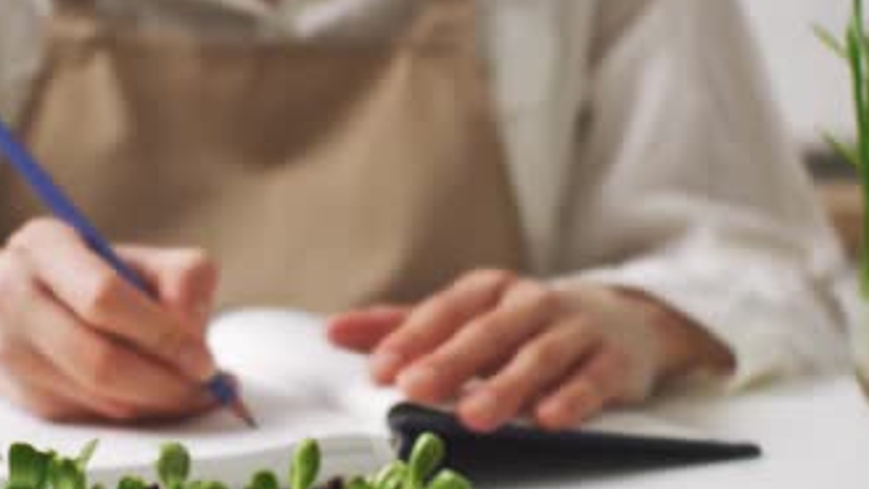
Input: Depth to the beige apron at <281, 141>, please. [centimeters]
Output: 100.3 centimeters
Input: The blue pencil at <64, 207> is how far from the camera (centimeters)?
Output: 81.6 centimeters
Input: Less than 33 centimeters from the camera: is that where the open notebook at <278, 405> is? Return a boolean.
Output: false
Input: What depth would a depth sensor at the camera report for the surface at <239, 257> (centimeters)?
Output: 98.7 centimeters
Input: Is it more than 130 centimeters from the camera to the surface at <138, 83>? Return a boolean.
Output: false
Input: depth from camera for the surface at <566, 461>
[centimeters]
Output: 76.7 centimeters
